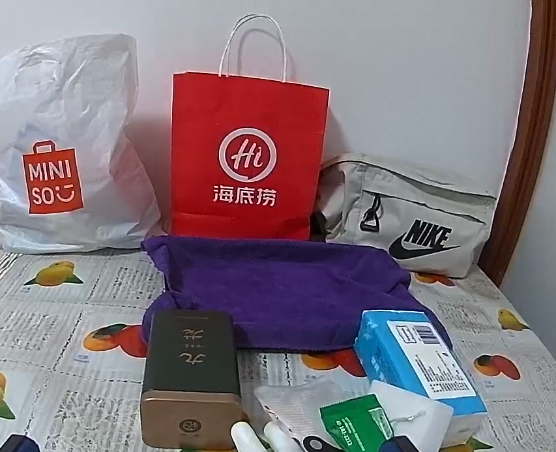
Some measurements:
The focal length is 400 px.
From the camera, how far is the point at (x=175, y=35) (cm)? 62.1 centimeters
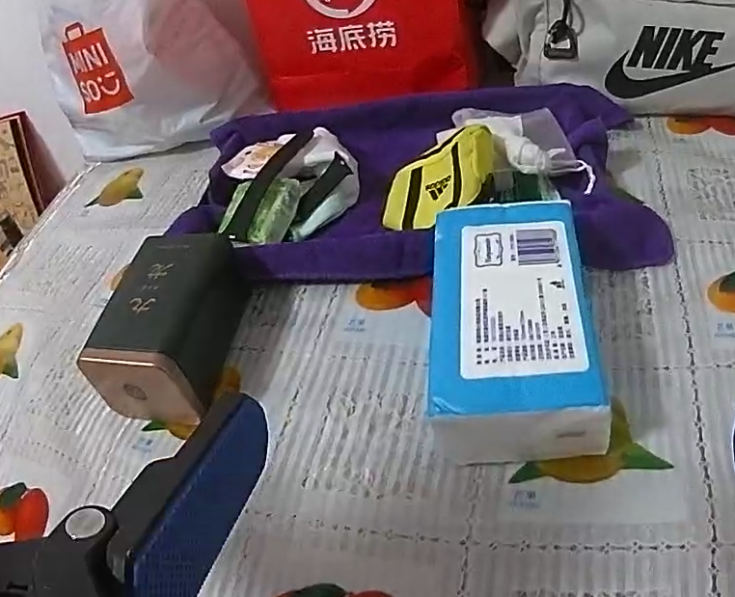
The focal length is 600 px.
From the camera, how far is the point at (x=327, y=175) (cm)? 48.6 centimeters
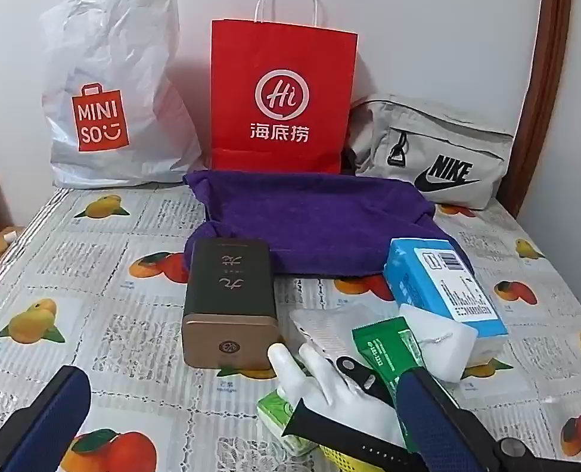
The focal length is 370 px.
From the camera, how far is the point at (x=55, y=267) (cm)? 38.2 centimeters
